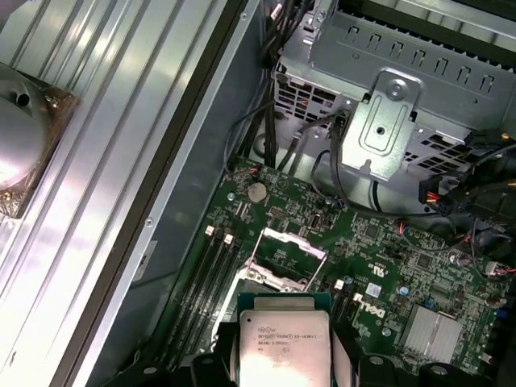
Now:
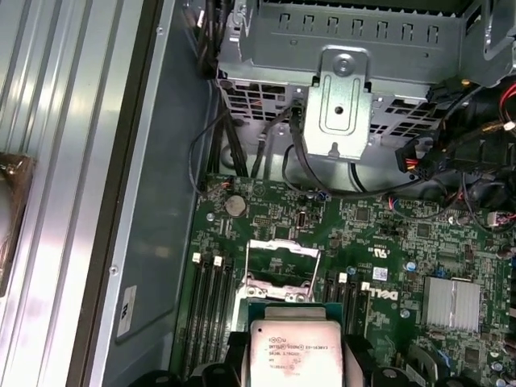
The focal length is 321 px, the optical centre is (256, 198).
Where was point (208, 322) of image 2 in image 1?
[204, 292]
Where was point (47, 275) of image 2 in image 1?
[64, 210]
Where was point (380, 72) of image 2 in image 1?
[427, 106]
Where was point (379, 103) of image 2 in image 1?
[418, 134]
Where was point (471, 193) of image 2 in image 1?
[478, 238]
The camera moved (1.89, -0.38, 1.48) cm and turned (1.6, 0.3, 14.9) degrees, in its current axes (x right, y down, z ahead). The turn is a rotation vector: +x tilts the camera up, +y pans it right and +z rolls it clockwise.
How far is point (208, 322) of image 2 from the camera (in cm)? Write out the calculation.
Match in image 1: (204, 292)
Lens distortion: small
Without the rotation = (204, 292) rotated by (-1.6, -0.3, -14.9) degrees = (229, 312)
Disparity in x = 229 − 208 = 21 px
Pixels from centre = 229 − 256 = -27 px
Depth = (focal length × move right − pixels from centre × move ahead) ÷ disparity = (321 × 1.89 − (-27) × 1.48) ÷ 21 = (606.69 − (-39.96)) ÷ 21 = 646.65 ÷ 21 = 30.8 cm
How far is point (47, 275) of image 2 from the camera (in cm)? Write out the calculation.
Match in image 1: (64, 210)
Lens distortion: small
Without the rotation = (64, 210) rotated by (-1.6, -0.3, -14.9) degrees = (72, 268)
Disparity in x = 72 − 47 = 25 px
Pixels from centre = 72 − 256 = -184 px
Depth = (focal length × move right − pixels from centre × move ahead) ÷ disparity = (321 × 1.89 − (-184) × 1.48) ÷ 25 = (606.69 − (-272.32)) ÷ 25 = 879.01 ÷ 25 = 35.2 cm
